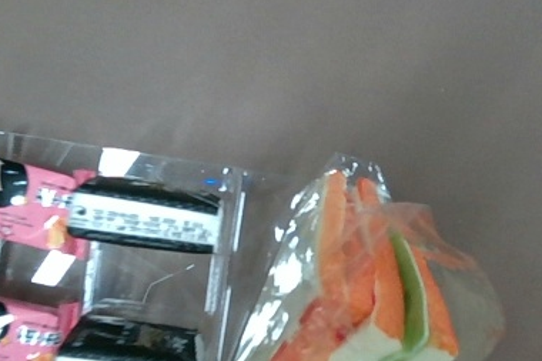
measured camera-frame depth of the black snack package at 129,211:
26.9 centimeters
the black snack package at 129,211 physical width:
3.2 centimeters
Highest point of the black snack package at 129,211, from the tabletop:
14.5 centimeters
